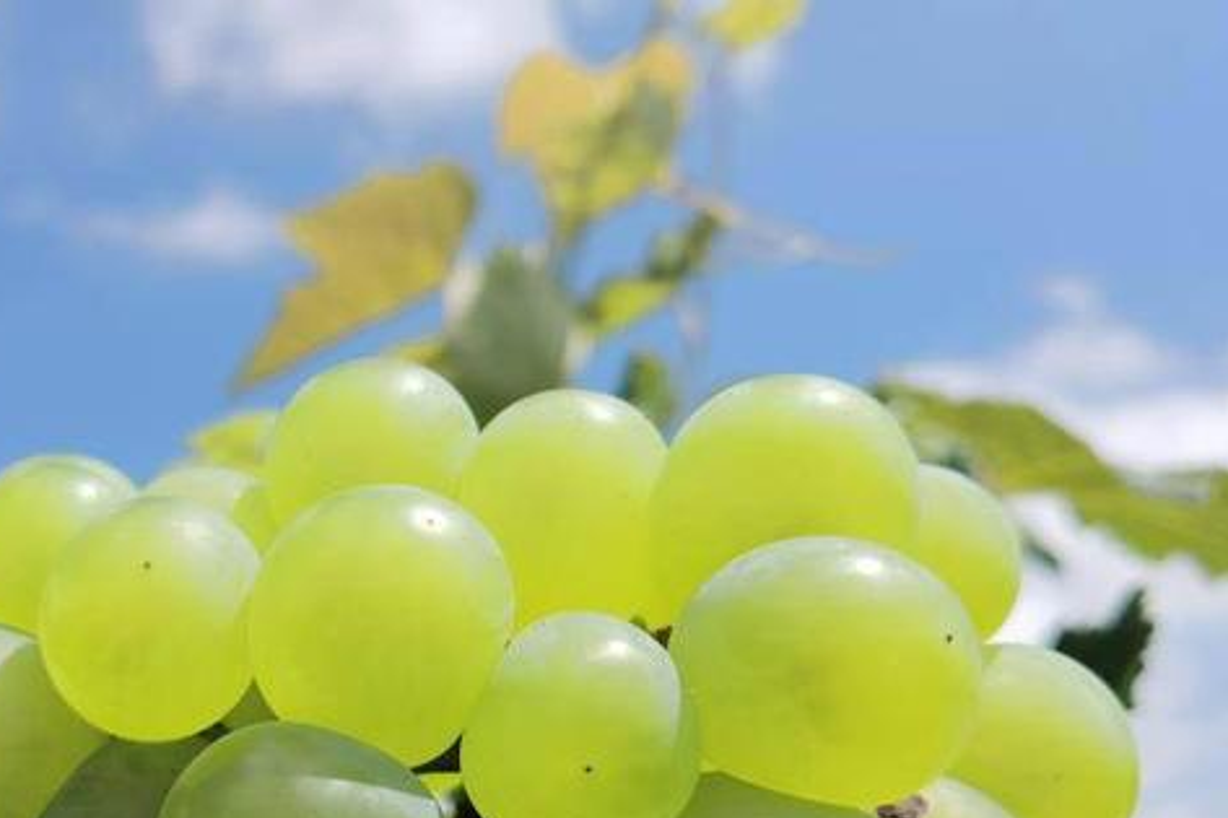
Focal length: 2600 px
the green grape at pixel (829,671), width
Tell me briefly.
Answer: The span of the green grape at pixel (829,671) from edge to edge is 0.7 inches.
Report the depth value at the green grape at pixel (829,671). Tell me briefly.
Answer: The distance between the lens and the green grape at pixel (829,671) is 7.4 inches.
